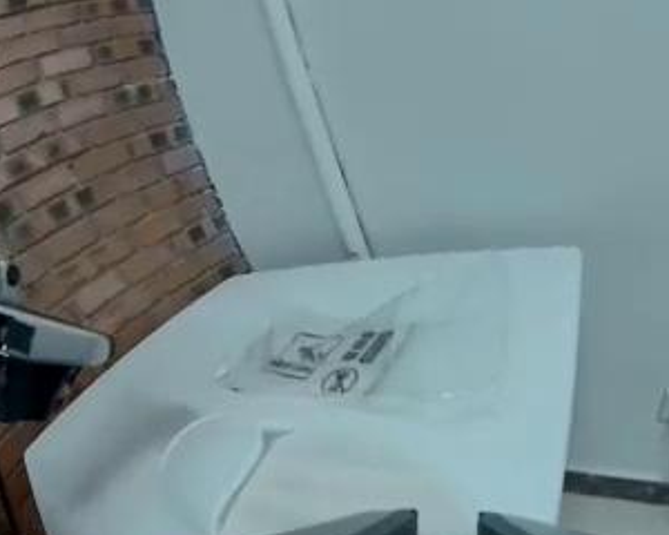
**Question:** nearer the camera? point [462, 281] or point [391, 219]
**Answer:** Point [462, 281]

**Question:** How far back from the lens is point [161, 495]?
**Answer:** 27.1 cm

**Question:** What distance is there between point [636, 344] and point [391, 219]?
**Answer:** 51.0 cm

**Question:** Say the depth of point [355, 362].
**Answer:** 33.7 cm

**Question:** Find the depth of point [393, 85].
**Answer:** 53.5 cm

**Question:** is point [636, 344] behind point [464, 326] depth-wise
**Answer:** Yes

